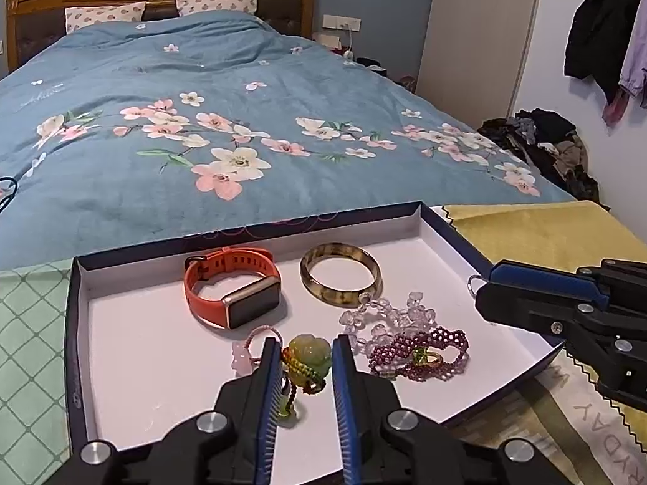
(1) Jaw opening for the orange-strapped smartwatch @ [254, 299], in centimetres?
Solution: I'd put it at 6.3 centimetres.
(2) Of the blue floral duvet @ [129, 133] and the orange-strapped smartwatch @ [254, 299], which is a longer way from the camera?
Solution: The blue floral duvet.
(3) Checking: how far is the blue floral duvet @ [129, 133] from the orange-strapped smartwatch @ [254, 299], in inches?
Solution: My estimate is 18.5 inches.
